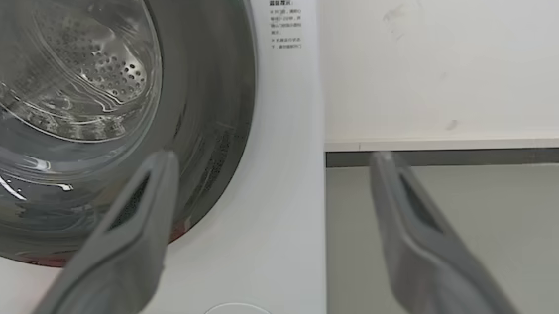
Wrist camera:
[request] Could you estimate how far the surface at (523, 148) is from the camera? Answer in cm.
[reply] 113.2 cm
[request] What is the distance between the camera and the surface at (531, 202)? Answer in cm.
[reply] 102.0 cm
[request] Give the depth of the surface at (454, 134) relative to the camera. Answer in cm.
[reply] 113.6 cm
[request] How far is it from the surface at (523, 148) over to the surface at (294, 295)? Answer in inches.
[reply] 30.3 in
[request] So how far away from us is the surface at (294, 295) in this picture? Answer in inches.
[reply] 24.2 in
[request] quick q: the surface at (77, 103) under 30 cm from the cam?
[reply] no
